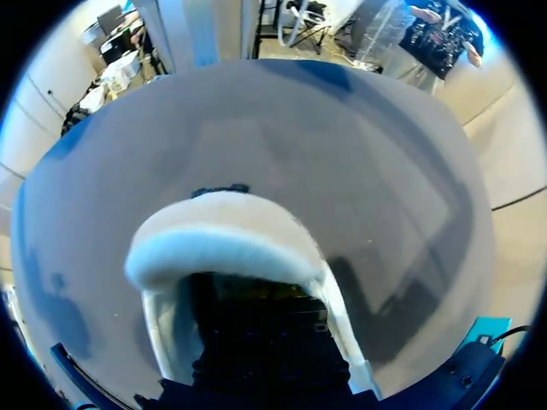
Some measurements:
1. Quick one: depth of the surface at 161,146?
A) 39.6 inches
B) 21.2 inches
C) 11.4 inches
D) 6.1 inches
D
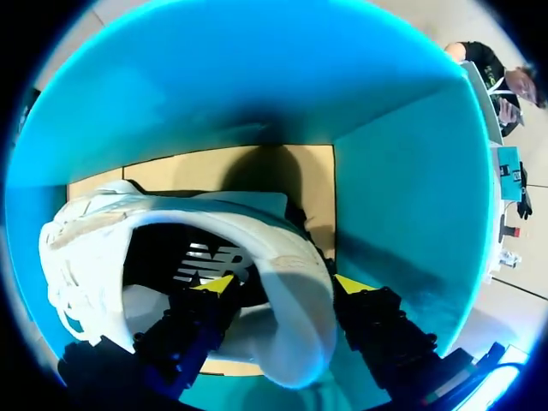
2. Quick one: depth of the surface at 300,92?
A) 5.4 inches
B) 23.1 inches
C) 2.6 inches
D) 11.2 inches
C
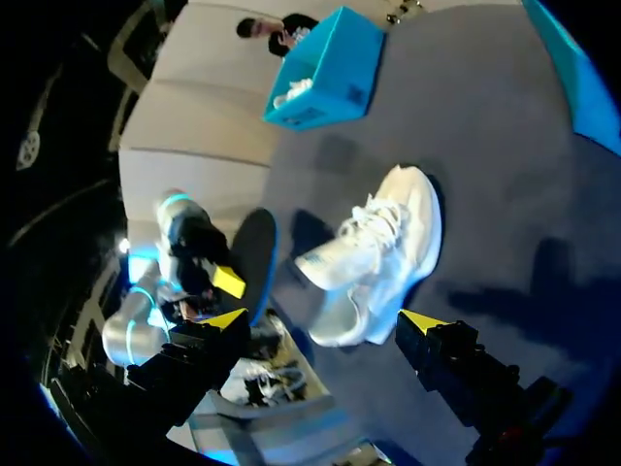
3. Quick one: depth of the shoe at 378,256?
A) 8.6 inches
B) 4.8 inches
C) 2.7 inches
A
